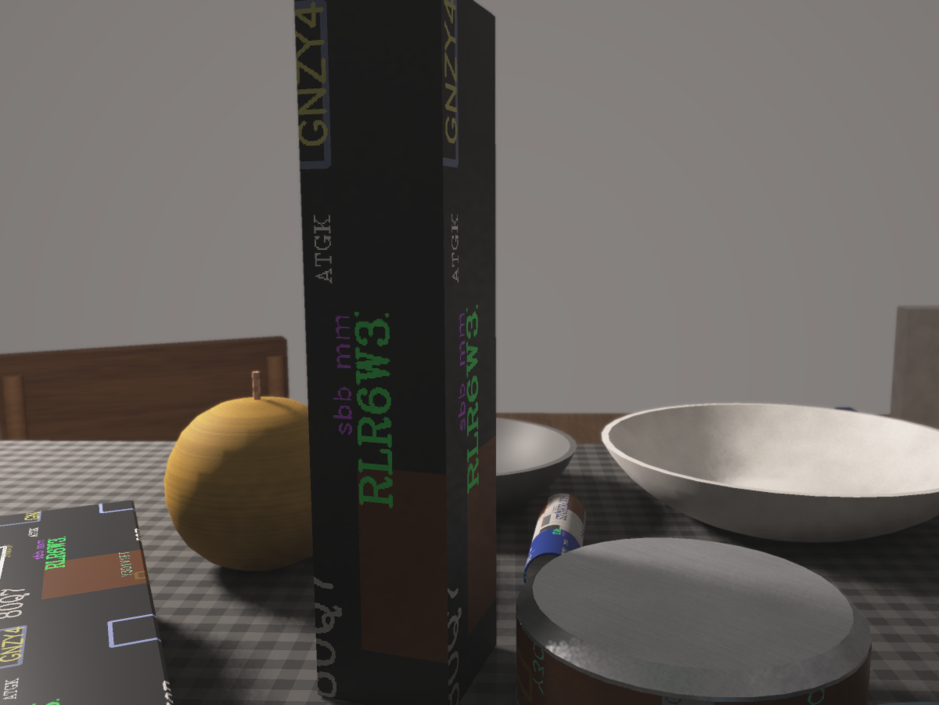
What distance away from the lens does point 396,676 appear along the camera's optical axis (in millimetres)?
233

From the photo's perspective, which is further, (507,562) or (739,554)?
(507,562)

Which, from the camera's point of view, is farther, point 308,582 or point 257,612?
point 308,582

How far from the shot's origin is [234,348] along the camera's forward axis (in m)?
1.415

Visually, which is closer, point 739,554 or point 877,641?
point 739,554

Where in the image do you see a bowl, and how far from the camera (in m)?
[782, 464], 0.435 m

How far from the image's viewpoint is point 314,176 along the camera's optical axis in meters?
0.220

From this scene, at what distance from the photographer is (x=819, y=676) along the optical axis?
0.188 meters

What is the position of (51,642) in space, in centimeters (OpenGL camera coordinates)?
(-9.0, -6.2, -19.3)

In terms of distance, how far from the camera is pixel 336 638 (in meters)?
0.237

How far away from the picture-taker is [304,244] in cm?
22.3

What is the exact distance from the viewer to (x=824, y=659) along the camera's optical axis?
191 millimetres

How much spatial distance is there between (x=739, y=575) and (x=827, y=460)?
22.0 cm

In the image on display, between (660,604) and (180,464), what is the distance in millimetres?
175

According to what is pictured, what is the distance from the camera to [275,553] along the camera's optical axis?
0.309 metres

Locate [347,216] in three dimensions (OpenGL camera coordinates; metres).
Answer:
(-0.030, 0.033, -0.218)

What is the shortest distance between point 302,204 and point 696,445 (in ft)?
0.923

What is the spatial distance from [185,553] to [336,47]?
216 mm
